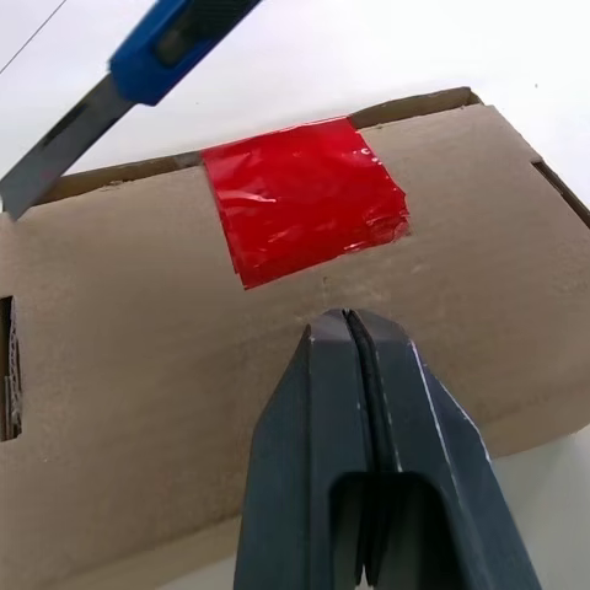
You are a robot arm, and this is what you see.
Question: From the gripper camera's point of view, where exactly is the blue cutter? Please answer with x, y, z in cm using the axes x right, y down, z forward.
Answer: (-2.6, -5.2, 9.4)

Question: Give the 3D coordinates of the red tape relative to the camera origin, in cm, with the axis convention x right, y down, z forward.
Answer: (-0.2, -2.6, 12.6)

